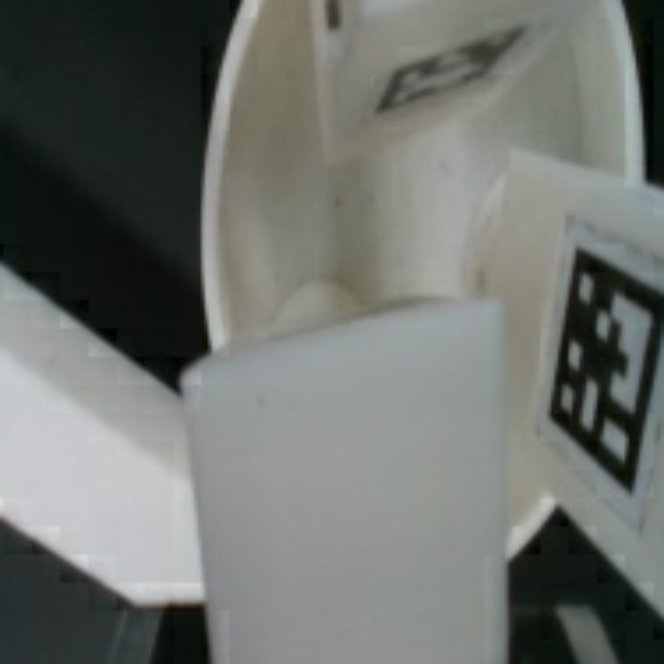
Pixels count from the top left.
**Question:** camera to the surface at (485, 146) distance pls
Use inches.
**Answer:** 6 inches.

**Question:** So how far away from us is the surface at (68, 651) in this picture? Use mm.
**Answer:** 163 millimeters.

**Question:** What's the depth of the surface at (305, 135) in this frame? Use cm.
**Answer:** 15 centimeters.

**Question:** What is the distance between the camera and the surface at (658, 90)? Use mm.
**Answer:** 167 millimeters.

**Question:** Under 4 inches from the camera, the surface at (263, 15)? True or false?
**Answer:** False.

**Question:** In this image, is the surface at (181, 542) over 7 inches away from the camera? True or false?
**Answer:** False.

